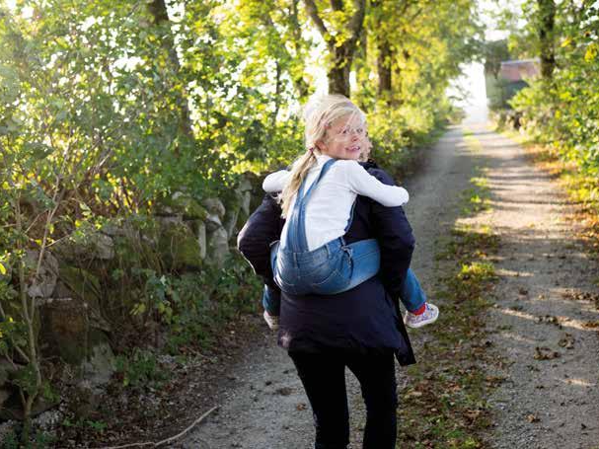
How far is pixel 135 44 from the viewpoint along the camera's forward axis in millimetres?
6296

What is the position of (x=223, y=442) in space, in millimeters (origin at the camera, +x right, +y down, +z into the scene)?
(-563, 1615, 5279)

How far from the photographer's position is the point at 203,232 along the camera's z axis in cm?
810

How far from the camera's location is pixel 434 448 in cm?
475

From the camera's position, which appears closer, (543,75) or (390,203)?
(390,203)

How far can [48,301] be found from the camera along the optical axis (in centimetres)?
562

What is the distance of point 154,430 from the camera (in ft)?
18.0

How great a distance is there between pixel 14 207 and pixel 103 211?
6.82 feet

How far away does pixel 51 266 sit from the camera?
5781 mm

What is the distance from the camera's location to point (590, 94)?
9202mm

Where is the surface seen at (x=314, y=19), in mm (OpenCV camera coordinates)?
(350, -4868, 16948)

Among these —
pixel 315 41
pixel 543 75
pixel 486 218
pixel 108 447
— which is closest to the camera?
pixel 108 447

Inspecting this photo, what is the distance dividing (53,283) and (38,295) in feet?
0.84

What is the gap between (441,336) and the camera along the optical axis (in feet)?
23.5

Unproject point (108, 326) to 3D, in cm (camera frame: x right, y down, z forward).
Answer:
(-166, 88, 616)

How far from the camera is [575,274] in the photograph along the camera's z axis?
348 inches

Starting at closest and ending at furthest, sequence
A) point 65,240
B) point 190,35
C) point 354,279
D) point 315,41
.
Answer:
point 354,279, point 65,240, point 190,35, point 315,41

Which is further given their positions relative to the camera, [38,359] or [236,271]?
[236,271]

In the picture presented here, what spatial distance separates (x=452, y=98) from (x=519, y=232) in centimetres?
4404

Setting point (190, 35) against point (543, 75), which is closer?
point (190, 35)

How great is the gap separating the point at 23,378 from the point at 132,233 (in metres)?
2.21

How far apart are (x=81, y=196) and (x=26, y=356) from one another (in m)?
2.02

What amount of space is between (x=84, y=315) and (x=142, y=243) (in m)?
1.34
